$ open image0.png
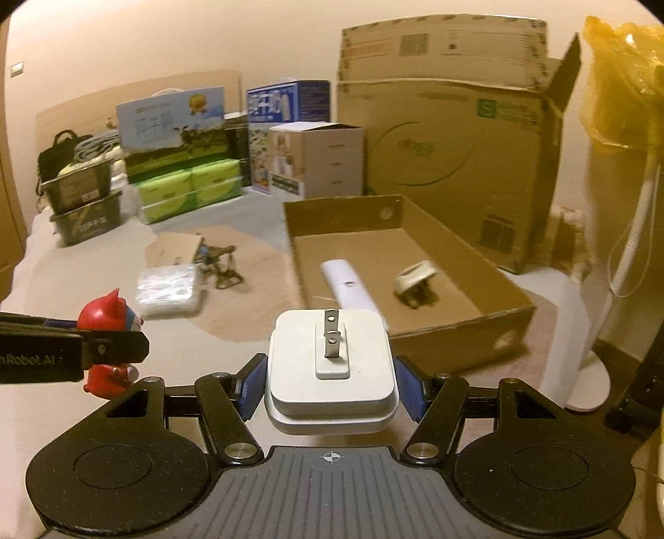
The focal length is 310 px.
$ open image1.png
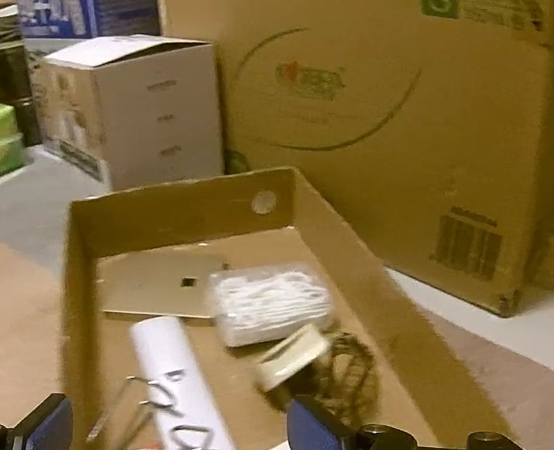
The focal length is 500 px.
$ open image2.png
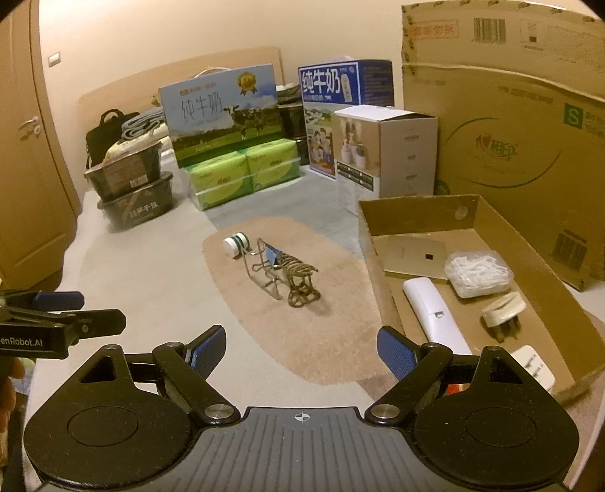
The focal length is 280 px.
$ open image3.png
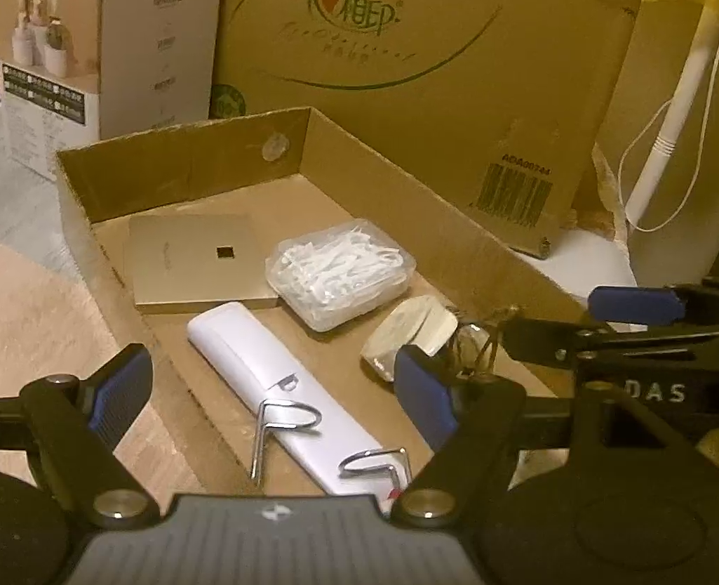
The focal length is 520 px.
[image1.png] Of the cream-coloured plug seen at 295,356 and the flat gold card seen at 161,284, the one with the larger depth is the flat gold card.
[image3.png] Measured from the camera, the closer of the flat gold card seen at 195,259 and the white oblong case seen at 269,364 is the white oblong case.
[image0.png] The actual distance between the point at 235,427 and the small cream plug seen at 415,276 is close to 12.0 inches.
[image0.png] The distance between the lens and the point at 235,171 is 27.8 inches.
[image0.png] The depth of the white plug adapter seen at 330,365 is 4.6 inches.
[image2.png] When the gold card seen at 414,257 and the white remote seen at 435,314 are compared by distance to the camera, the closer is the white remote.
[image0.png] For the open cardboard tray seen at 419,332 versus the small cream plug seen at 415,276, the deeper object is the small cream plug.
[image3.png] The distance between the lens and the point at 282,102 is 16.1 inches.
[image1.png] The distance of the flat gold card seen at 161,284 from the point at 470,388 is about 10.2 inches.
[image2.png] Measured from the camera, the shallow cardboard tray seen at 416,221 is 16.4 inches away.
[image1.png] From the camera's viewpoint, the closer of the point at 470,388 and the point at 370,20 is the point at 470,388.
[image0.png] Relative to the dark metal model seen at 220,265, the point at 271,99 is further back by 7.2 inches.
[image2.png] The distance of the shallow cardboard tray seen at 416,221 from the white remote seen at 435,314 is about 7.4 inches.
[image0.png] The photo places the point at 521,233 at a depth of 15.2 inches.
